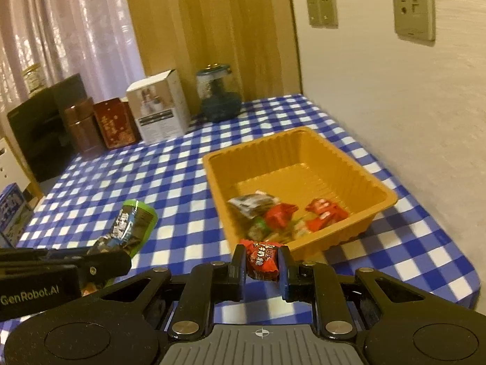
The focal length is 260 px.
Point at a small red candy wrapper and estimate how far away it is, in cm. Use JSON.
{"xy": [261, 254], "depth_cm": 13.0}
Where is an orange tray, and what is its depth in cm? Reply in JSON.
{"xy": [294, 165], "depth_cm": 50.1}
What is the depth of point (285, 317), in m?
0.262
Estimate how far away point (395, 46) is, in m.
0.320
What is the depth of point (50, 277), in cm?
8.9
